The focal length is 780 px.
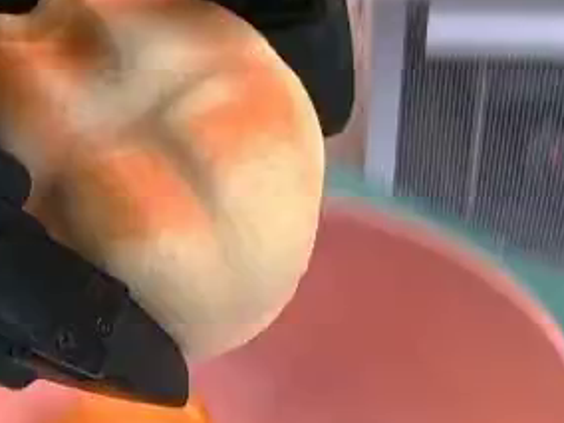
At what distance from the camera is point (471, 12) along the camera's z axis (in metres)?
0.955

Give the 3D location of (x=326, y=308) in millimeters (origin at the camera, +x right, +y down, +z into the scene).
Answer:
(15, 34, 283)

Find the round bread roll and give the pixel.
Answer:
(134, 165)

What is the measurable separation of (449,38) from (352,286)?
752 mm

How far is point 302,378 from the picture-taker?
288 mm

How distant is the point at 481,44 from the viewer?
3.162 ft

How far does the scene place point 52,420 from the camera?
0.241 meters

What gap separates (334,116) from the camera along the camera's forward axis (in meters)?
0.140

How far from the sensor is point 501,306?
0.796 feet

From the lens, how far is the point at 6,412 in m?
0.237

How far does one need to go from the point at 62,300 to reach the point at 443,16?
928mm

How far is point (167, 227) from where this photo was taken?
10.4cm

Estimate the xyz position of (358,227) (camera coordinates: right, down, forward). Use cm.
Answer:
(2.6, 0.5, 27.2)
